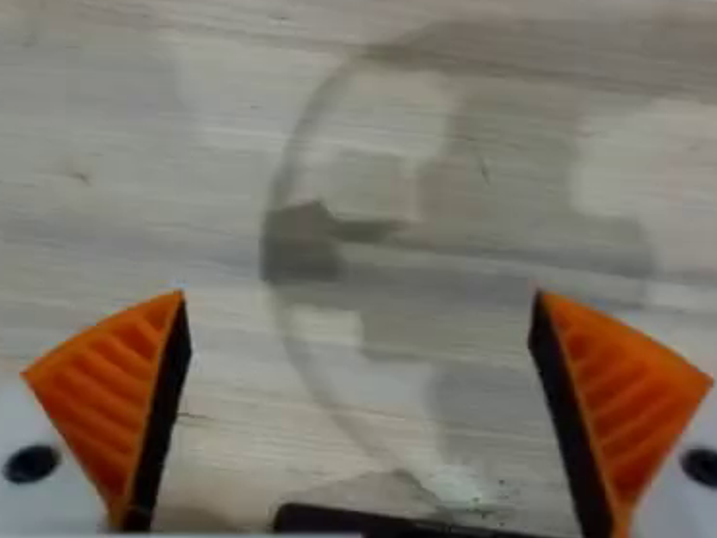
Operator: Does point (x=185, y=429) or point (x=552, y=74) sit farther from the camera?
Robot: point (x=185, y=429)
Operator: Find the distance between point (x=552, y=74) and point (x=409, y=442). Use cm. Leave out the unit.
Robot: 20
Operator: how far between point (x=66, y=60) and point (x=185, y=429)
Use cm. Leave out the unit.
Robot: 20
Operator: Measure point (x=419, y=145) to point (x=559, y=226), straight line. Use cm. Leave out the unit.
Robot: 8
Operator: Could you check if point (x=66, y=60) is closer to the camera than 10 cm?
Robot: No.
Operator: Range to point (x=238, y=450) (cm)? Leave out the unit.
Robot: 39
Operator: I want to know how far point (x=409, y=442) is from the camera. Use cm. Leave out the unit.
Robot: 39
